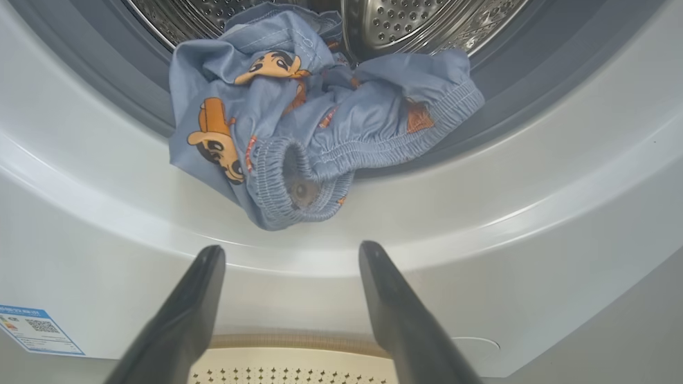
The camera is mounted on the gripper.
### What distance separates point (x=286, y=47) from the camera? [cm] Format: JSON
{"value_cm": 18.8}

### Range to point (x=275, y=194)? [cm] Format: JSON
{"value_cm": 15.1}

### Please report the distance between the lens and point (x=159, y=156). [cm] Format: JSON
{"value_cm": 18.7}

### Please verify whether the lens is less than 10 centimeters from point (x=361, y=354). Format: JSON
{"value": false}

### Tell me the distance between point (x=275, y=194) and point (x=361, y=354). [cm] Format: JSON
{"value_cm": 21.0}

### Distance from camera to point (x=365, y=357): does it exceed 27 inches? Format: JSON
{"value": false}

